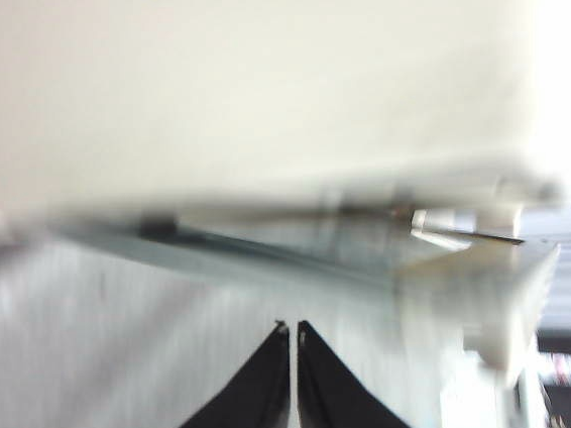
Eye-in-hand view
<question>Is the spot at (x=331, y=416) more remote from the camera than the spot at (x=403, y=142)? True or false?</question>
<answer>False.</answer>
<question>Is the spot at (x=555, y=86) more remote from the camera than the spot at (x=165, y=400)? True or false?</question>
<answer>False.</answer>
<question>Is the oven at (x=266, y=83) more remote from the camera than the spot at (x=187, y=286)? True or false?</question>
<answer>False.</answer>
<question>please estimate depth for the spot at (x=361, y=143)</question>
<answer>4.7 inches.</answer>
